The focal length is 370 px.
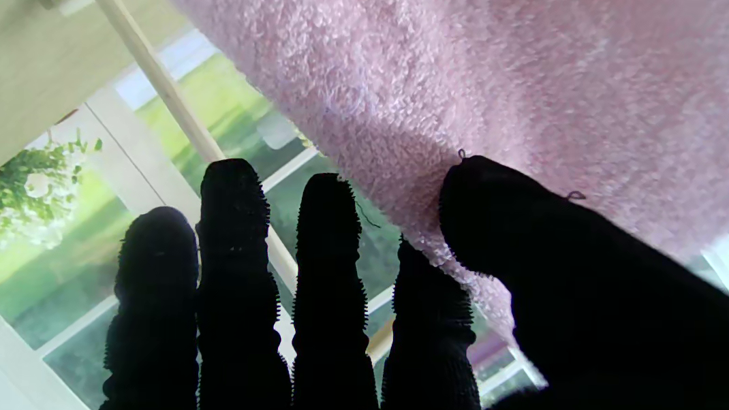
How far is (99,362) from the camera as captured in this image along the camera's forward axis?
48.3cm

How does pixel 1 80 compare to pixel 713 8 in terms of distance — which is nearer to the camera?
pixel 713 8

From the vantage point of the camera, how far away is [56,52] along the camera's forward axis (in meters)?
0.34

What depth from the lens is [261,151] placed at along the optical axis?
0.50m

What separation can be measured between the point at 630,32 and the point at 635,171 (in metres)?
0.04

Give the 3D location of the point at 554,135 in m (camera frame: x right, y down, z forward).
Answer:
(0.058, -0.021, 0.119)

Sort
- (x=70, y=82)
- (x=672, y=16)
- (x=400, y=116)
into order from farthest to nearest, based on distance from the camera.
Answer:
(x=70, y=82) → (x=672, y=16) → (x=400, y=116)

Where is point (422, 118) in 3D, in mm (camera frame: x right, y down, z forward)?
(14, -22, 95)

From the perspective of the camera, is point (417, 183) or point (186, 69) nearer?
point (417, 183)

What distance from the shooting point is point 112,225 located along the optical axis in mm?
477

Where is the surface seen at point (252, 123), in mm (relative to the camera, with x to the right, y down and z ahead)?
(-151, -109, 496)

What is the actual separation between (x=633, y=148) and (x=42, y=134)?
601mm

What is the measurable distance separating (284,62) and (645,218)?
0.398 ft

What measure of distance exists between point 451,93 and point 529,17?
0.03 m

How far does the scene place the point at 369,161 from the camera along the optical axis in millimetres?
93

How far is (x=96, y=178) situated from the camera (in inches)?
18.57

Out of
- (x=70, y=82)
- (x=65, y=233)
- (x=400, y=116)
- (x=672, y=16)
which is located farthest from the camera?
(x=65, y=233)

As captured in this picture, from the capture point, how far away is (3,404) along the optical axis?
1.503 ft

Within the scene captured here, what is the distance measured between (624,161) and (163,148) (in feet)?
1.67

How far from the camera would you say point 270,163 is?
0.51 m

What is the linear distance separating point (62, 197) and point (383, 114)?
0.55 metres

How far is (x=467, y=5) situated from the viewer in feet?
0.33

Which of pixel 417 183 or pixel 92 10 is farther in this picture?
pixel 92 10
